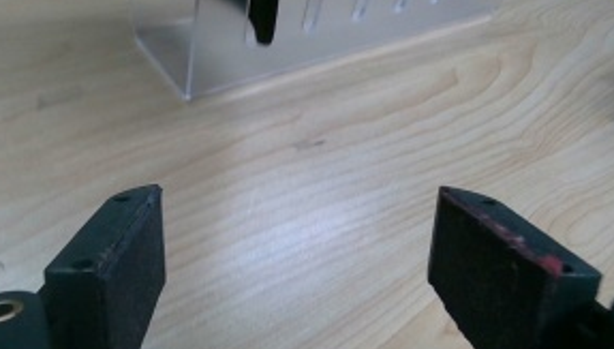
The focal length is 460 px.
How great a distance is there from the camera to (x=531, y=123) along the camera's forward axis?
312mm

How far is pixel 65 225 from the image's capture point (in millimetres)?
172

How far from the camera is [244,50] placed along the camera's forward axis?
24.0 cm

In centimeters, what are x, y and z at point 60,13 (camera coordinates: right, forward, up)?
(-14.2, 25.5, 9.3)

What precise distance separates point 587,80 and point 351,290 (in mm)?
288

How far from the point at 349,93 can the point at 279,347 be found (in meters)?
0.163

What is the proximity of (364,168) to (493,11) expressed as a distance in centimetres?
23.9

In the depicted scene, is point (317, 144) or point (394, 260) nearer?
point (394, 260)

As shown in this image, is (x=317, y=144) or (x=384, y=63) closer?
(x=317, y=144)

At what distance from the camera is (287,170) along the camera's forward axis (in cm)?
22.6

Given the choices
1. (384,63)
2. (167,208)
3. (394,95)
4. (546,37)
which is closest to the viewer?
(167,208)

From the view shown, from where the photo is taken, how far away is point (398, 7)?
307 mm

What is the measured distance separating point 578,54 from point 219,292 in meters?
0.365

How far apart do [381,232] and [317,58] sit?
0.405 feet

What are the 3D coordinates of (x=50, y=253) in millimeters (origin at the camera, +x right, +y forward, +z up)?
(-97, 163, -30)

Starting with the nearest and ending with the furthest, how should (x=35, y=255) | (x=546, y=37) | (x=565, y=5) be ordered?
(x=35, y=255), (x=546, y=37), (x=565, y=5)

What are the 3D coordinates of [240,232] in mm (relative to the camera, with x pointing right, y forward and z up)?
(-29, 194, -25)

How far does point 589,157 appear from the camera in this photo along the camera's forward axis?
304mm

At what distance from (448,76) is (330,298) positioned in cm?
19.8

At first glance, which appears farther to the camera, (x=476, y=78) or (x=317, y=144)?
(x=476, y=78)

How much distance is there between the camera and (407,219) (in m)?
0.227

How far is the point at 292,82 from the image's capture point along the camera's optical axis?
10.73 inches

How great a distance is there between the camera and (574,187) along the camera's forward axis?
0.280 metres
